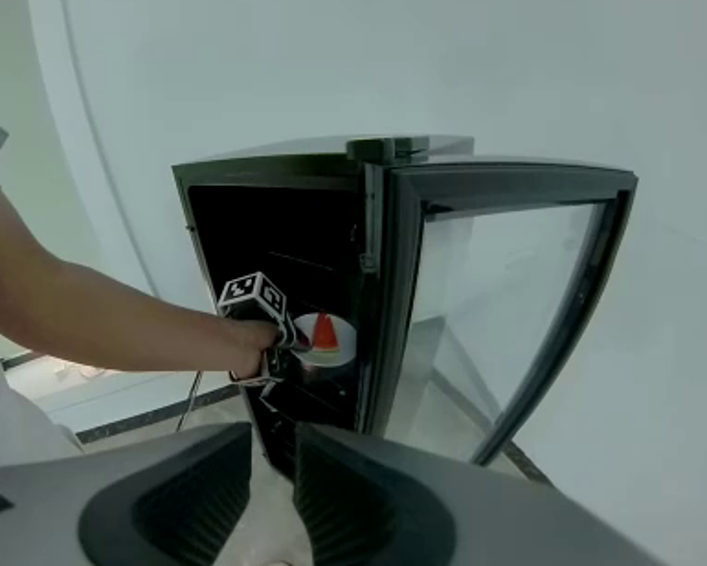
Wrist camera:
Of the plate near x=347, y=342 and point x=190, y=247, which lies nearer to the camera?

The plate near x=347, y=342.

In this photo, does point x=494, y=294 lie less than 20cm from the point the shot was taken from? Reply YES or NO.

NO.

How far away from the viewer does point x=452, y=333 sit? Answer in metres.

0.330m.

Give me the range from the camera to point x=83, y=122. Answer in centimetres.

45.3cm.

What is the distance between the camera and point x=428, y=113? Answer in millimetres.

734mm.

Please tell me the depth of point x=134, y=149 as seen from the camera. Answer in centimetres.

56.7cm.

